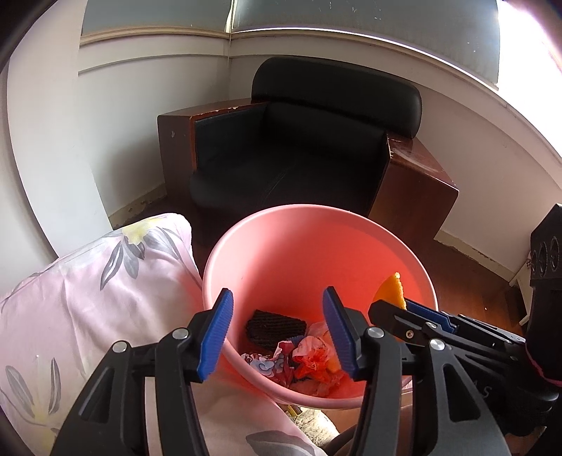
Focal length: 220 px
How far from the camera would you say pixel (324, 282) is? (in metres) Estimated at 0.315 metres.
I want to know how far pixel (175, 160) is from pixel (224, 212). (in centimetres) Straight line: 28.5 centimetres.
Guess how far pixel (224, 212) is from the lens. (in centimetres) I'd say 60.6 centimetres.
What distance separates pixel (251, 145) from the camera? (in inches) That's 34.2 inches.
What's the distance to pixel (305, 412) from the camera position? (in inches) About 10.4 inches.
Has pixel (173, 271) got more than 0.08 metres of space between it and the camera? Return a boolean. True
